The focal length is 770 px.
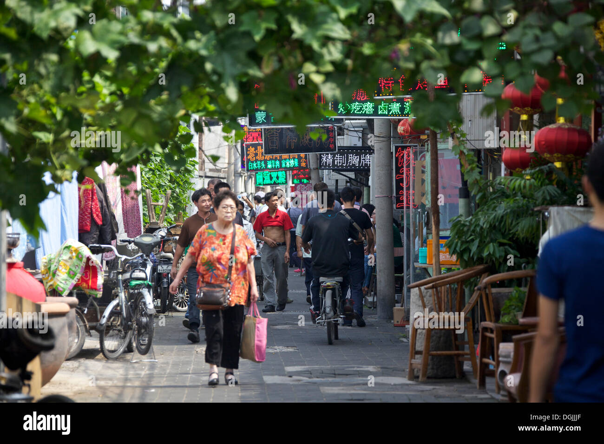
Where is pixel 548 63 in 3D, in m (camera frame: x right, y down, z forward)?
(1.13, -0.73, 3.54)

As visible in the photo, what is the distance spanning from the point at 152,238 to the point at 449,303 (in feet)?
15.2

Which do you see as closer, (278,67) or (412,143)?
(278,67)

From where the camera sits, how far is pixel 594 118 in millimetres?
7934

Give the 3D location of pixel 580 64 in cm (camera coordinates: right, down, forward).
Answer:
(132, -74, 364)

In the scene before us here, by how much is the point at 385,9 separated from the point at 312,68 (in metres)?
0.50

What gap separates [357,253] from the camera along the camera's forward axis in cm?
1273

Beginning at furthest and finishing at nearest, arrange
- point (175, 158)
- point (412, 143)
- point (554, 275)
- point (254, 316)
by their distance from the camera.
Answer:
1. point (412, 143)
2. point (254, 316)
3. point (175, 158)
4. point (554, 275)

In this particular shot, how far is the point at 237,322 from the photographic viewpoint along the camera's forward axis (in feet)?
26.1

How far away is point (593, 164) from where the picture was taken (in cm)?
305

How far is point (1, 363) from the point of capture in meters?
4.59

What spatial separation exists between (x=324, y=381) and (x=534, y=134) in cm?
375

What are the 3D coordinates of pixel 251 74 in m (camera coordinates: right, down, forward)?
(-0.24, -0.69, 3.59)

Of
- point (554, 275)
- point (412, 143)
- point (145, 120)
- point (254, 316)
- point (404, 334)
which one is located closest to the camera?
point (554, 275)

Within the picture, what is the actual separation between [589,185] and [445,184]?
859 centimetres

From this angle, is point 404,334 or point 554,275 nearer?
point 554,275

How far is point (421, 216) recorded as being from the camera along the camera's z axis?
11984 mm

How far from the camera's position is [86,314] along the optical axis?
1008 cm

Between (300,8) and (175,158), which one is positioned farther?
(175,158)

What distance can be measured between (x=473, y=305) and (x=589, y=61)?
4.25 m

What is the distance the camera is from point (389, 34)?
149 inches

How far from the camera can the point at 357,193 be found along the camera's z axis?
45.4 ft

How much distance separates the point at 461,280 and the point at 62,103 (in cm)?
484
